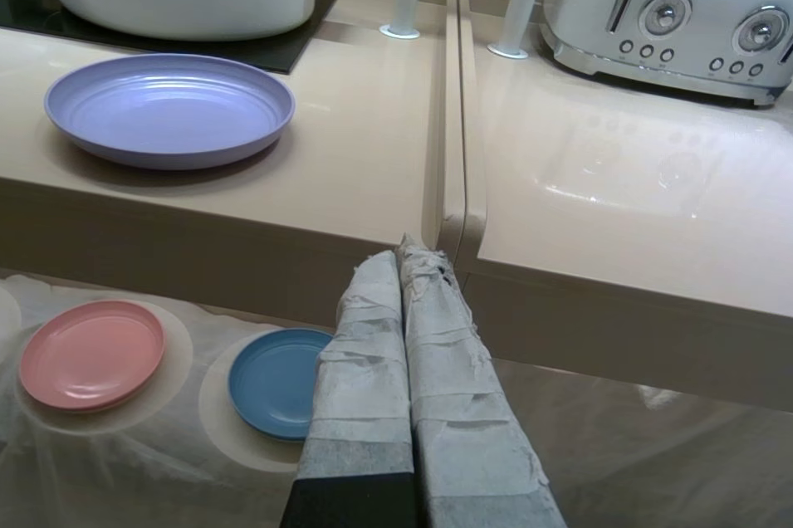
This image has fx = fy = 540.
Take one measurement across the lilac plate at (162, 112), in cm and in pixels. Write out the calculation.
Real size ≈ 19.9 cm
Edge pixels: (46, 112), (294, 112)
Size in the image = 294 - 46 = 248 px
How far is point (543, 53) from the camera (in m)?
0.730
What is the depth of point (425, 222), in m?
0.408
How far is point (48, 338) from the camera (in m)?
0.792
